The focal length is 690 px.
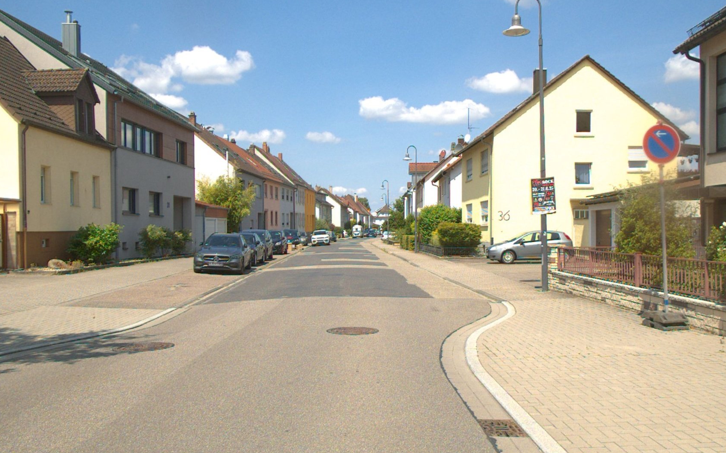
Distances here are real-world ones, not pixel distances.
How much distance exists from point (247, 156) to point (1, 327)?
68.7 m

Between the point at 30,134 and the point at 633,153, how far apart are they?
29791mm

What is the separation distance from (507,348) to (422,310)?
4400mm

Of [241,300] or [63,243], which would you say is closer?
[241,300]

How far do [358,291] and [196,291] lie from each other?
4994mm

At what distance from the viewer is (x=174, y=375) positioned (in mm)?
7678

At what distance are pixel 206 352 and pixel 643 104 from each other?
1360 inches

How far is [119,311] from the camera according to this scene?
14634 mm

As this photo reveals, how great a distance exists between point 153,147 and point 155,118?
1587 mm

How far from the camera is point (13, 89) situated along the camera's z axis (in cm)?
2751

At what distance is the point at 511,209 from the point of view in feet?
124

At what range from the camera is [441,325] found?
11.5m

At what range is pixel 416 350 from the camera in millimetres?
9032

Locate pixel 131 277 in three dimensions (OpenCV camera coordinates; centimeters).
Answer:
(-799, 169, 2404)

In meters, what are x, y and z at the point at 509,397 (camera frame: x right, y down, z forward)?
(1.42, 1.57, 6.66)

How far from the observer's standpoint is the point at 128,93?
129 feet

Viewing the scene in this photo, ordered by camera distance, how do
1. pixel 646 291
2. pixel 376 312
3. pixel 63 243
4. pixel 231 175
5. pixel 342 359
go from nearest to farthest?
pixel 342 359, pixel 646 291, pixel 376 312, pixel 63 243, pixel 231 175

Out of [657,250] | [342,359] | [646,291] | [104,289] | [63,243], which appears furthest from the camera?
[63,243]

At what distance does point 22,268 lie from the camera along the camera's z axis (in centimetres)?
2465

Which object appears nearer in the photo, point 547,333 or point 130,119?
point 547,333

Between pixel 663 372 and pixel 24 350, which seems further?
pixel 24 350

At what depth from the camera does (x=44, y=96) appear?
29288mm

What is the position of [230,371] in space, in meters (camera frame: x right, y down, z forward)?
(-1.49, 1.56, 7.82)
